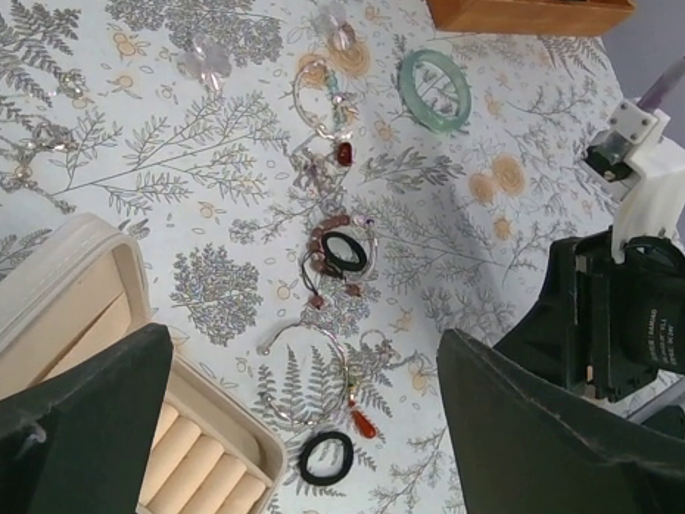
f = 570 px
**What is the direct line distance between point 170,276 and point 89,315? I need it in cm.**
approximately 9.7 cm

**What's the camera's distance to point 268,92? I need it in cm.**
approximately 41.3 cm

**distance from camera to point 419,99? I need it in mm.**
approximately 490 mm

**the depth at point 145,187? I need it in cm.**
approximately 34.6 cm

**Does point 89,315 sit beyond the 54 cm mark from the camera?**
no

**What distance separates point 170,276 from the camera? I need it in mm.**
approximately 340 mm

